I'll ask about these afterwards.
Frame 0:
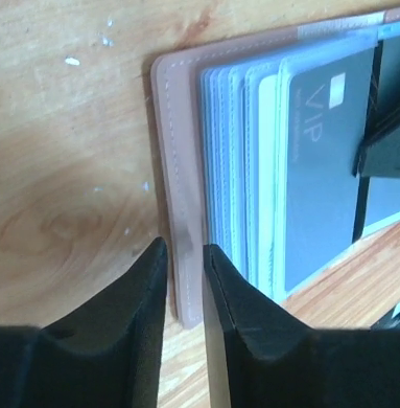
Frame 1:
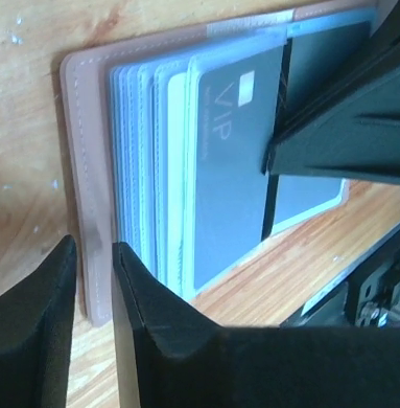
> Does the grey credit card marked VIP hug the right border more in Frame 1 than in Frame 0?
no
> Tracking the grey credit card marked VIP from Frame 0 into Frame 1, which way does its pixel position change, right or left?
left
